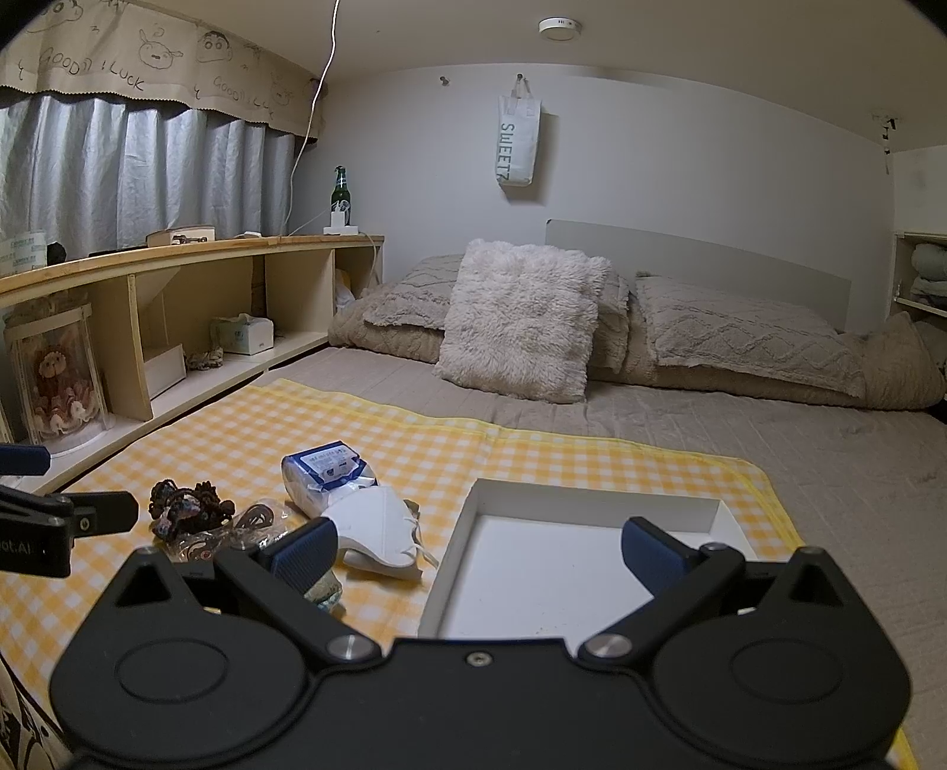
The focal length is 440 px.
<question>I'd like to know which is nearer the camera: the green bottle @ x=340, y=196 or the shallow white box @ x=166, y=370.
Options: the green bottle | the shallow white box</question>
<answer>the shallow white box</answer>
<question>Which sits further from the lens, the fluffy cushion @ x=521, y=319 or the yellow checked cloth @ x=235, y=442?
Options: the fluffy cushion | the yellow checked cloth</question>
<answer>the fluffy cushion</answer>
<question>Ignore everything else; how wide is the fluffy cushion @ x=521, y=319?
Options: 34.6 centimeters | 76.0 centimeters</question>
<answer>34.6 centimeters</answer>
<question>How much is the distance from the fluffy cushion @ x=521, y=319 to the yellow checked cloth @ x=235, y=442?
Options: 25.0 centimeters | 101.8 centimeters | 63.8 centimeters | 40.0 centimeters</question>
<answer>63.8 centimeters</answer>
